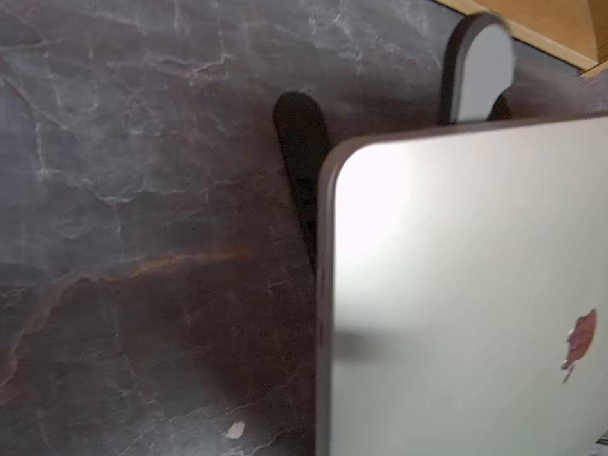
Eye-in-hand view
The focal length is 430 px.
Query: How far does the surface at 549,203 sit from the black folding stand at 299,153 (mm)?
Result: about 128 millimetres
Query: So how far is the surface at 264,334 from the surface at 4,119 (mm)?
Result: about 134 millimetres
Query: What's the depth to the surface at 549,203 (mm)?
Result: about 151 millimetres
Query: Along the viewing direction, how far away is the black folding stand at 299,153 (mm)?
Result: about 235 millimetres
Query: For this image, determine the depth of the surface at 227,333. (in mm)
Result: about 205 millimetres
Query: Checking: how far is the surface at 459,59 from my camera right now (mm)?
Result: about 127 millimetres
